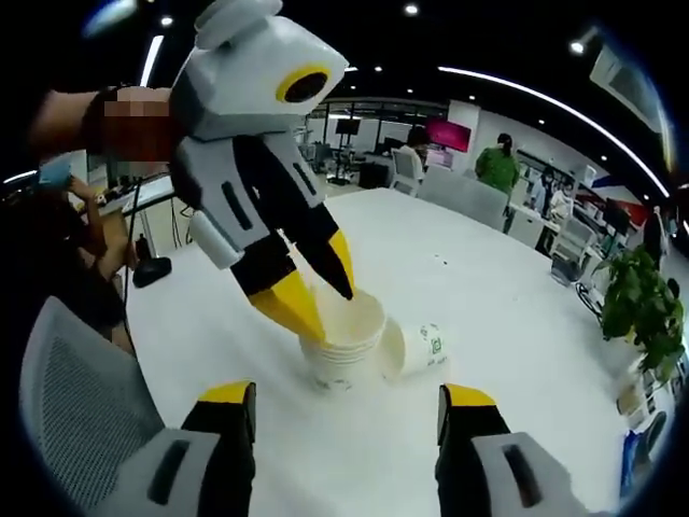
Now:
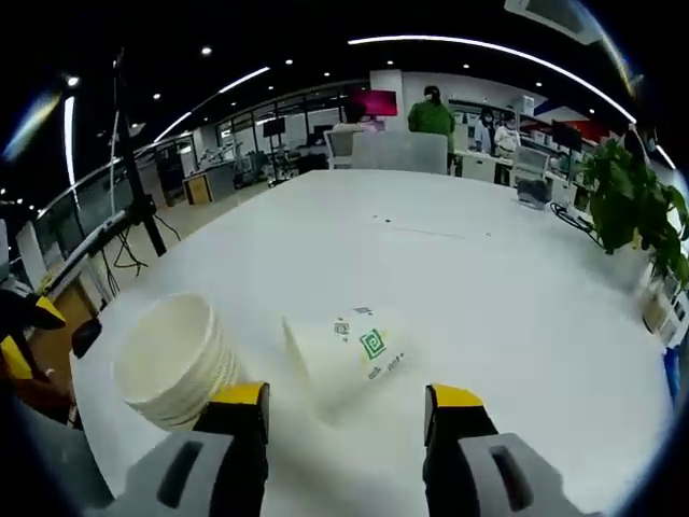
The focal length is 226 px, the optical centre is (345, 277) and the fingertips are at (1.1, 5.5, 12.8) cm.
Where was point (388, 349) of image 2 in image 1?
[442, 352]
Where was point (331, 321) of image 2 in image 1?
[418, 326]
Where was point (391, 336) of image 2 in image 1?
[445, 345]
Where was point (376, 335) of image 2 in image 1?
[439, 341]
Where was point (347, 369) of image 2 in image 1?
[419, 356]
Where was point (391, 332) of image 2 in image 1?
[446, 342]
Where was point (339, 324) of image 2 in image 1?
[423, 330]
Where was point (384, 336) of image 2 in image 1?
[443, 344]
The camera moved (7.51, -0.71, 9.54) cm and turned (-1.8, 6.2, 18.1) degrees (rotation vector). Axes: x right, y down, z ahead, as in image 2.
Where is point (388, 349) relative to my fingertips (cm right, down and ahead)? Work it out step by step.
Match in image 1: (442, 352)
Lens distortion: too large to triangulate
Depth by eye ≈ 15.0 cm
Right of the camera ≈ 3.0 cm
Down from the camera ≈ 5.1 cm
Offset = (right, down, depth) − fingertips = (3.0, 5.1, 15.0) − (1.1, 5.5, 12.8) = (1.9, -0.4, 2.2) cm
Between the fingers? no
